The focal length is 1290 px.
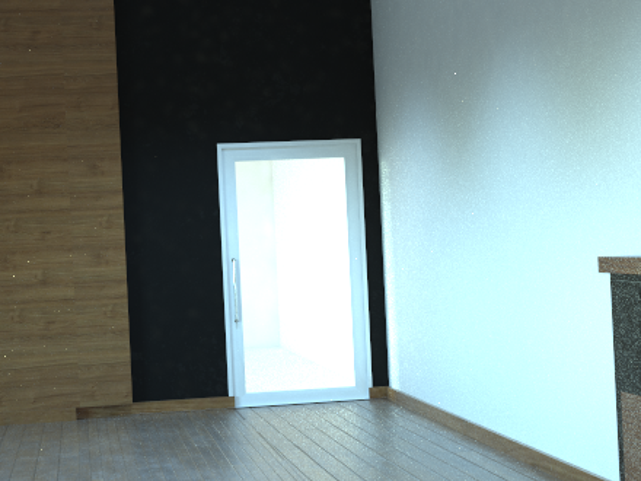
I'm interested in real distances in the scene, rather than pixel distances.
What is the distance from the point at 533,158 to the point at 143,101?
4204mm

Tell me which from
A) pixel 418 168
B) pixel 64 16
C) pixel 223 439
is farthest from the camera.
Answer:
pixel 64 16

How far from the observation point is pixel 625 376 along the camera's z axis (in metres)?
4.34

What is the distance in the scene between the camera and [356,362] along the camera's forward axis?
10722 millimetres

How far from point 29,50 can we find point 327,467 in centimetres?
447

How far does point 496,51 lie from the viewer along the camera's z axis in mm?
7729

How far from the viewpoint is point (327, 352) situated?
10.7 metres

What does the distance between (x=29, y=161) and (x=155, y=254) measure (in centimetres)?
125

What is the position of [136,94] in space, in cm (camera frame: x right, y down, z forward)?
(-149, -118, 1040)

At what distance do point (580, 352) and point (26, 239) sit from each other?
5070mm

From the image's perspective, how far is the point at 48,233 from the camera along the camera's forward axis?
10.2 meters

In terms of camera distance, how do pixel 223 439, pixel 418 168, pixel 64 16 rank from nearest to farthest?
pixel 223 439 → pixel 418 168 → pixel 64 16

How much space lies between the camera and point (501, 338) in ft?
25.8

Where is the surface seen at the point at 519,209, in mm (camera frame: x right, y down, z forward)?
(1139, -180, 7458)

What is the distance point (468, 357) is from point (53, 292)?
11.5 ft

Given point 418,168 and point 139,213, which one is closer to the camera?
point 418,168

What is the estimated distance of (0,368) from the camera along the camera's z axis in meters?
10.1

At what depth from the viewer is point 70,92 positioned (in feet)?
33.5

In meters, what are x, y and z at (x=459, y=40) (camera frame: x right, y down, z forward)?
(0.90, -1.30, 8.42)

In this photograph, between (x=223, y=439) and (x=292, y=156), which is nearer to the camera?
(x=223, y=439)

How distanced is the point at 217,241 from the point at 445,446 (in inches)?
123

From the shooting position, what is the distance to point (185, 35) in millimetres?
10483
